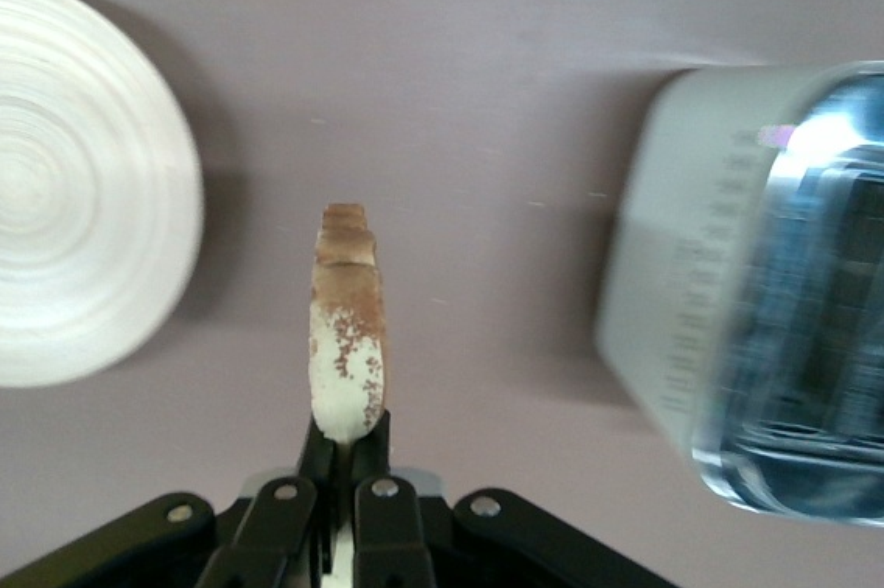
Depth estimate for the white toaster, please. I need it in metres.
0.303 meters

